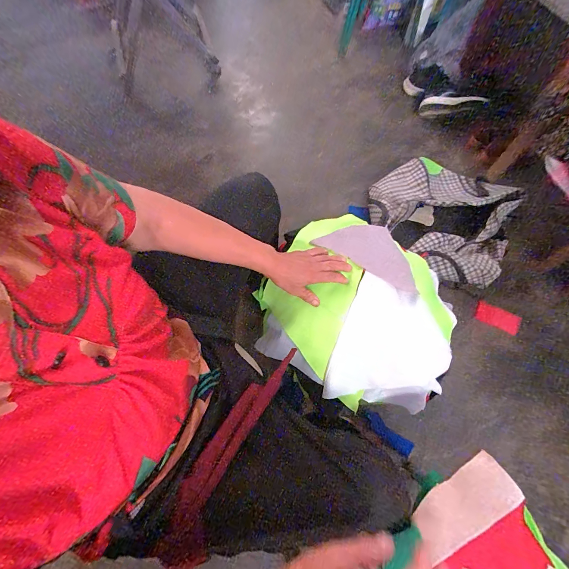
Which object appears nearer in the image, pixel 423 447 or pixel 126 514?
pixel 126 514

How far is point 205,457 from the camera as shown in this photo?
0.38 meters

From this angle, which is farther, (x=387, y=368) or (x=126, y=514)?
(x=387, y=368)

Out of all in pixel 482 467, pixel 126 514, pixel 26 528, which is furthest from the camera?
pixel 482 467

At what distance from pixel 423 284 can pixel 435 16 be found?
152.5 cm

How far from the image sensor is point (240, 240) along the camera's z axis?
500 millimetres

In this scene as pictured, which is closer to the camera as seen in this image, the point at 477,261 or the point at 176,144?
the point at 477,261

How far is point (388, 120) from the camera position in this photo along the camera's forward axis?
4.538 feet

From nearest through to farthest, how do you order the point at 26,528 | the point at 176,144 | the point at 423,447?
the point at 26,528 → the point at 423,447 → the point at 176,144

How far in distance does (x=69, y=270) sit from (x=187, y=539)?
313 mm

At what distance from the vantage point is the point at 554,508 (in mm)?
720

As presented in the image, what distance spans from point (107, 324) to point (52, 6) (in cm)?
140.9

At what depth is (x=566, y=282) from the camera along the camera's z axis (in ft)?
2.86

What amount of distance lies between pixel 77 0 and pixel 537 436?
2020 mm

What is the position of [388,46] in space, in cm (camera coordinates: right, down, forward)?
(48.7, -111.7, 138.5)

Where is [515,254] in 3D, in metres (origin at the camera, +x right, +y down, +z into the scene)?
(0.727, -0.093, 0.929)

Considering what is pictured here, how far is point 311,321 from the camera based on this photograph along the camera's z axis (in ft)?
1.94

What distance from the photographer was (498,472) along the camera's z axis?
39.8cm

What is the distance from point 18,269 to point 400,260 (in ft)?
1.88

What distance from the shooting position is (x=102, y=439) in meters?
0.24

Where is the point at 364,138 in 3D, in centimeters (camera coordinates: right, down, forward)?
(37.2, -68.2, 137.8)

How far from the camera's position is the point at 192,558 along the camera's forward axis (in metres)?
0.32

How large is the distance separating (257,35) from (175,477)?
161.2 cm
